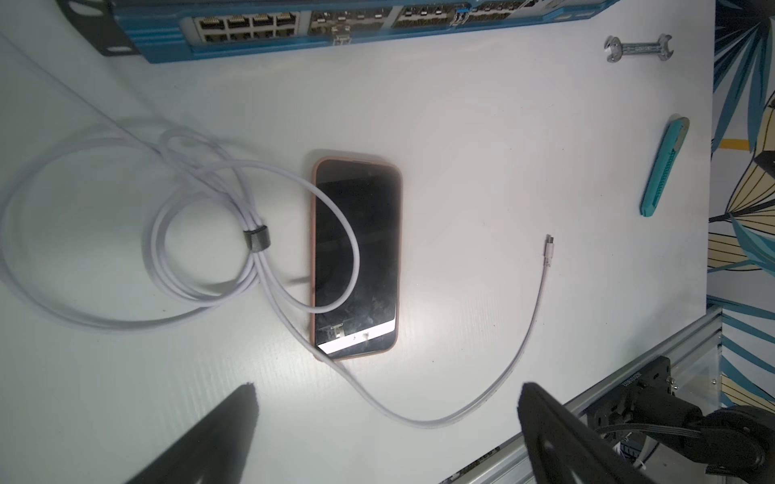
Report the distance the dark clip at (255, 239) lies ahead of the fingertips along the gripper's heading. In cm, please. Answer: 10.0 centimeters ahead.
